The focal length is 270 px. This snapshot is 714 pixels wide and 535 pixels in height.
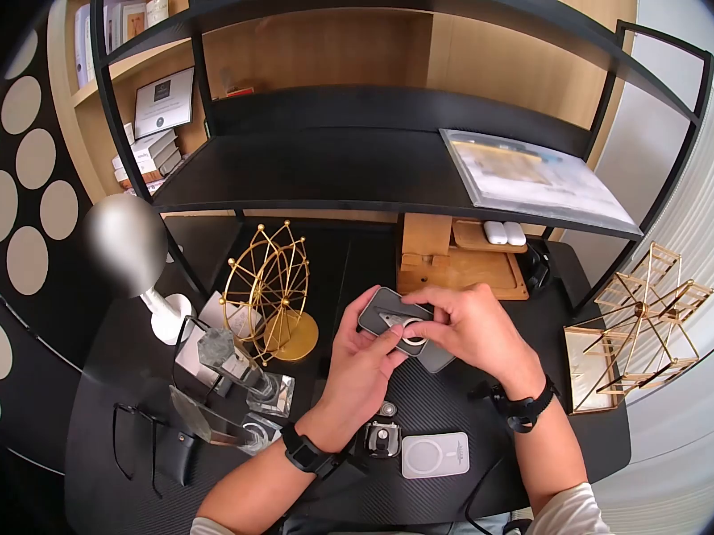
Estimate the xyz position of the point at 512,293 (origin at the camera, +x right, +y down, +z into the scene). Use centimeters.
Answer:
(31.2, 5.2, 48.7)

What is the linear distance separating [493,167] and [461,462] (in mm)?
422

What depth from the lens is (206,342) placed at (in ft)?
0.762

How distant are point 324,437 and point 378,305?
0.171 m

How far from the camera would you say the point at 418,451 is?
0.308 metres

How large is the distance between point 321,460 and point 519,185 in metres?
0.403

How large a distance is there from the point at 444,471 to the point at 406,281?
0.343m

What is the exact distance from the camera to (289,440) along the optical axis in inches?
9.87

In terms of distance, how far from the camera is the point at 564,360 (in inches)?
15.01

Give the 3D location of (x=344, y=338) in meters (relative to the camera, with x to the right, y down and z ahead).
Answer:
(-0.016, 0.083, 0.313)

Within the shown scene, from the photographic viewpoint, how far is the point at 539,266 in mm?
501

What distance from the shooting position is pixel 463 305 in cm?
24.6

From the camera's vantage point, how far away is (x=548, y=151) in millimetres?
390

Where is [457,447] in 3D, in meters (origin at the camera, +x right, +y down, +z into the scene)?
(0.136, 0.255, 0.305)

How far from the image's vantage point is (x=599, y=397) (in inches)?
12.08

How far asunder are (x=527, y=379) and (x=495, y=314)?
7.9 cm

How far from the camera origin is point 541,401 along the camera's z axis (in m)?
0.216

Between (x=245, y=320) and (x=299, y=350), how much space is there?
0.376 feet
